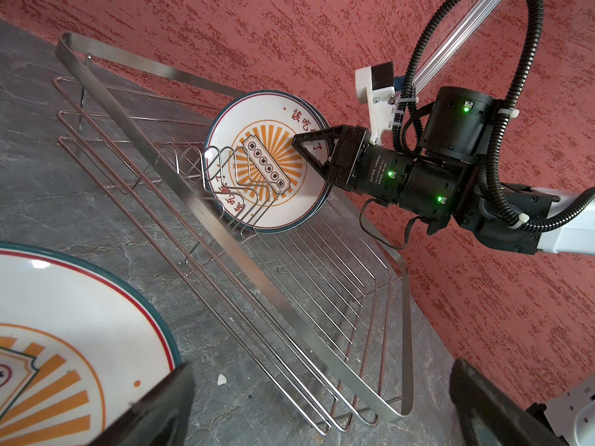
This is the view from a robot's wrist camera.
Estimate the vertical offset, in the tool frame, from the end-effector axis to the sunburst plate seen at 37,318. 3.0 cm down.
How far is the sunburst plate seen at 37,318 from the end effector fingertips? 18.6 cm.
